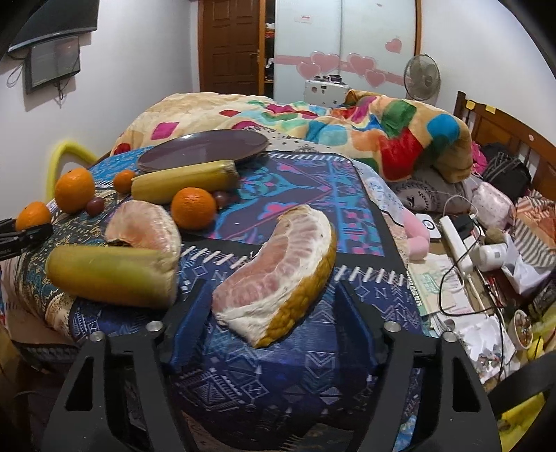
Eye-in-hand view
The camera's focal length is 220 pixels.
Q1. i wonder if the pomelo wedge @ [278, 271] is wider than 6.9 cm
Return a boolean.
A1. false

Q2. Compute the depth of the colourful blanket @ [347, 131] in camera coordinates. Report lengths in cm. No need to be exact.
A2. approximately 54 cm

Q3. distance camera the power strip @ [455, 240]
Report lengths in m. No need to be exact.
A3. approximately 0.38 m

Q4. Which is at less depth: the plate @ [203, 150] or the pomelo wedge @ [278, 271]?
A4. the pomelo wedge

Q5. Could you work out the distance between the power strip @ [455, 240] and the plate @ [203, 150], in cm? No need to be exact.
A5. approximately 58 cm

